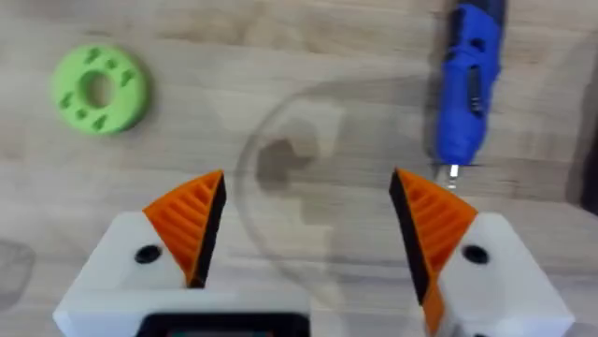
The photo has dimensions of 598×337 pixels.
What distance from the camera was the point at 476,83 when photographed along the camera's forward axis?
322mm

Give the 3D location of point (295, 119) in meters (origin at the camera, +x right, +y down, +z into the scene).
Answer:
(-0.008, -0.048, 0.368)

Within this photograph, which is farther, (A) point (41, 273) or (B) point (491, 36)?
(A) point (41, 273)

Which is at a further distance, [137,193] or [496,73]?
[137,193]

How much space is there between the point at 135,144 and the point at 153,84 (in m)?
0.068

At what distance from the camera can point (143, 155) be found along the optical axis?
37.0 centimetres

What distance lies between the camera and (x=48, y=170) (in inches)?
14.61

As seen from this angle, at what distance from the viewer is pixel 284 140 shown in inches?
14.59

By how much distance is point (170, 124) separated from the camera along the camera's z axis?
1.204ft

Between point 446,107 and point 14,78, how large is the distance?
17.55 inches

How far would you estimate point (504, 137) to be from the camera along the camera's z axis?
1.225ft

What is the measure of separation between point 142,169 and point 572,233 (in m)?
0.486

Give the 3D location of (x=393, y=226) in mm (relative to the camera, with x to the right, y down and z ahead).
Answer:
(102, 70, 384)

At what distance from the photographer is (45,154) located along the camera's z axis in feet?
1.210

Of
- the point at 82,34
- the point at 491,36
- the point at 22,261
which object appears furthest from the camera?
the point at 22,261

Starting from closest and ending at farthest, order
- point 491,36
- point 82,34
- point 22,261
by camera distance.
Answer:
point 491,36 < point 82,34 < point 22,261

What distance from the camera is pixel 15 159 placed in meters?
0.369

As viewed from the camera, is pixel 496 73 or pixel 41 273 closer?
pixel 496 73

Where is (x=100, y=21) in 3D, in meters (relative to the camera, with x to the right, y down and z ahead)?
(-0.210, -0.147, 0.354)

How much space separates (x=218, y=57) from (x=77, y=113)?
152 mm

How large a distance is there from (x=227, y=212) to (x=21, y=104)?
0.245m

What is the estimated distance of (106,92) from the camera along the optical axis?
0.360 meters

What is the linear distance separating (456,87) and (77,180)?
0.407m
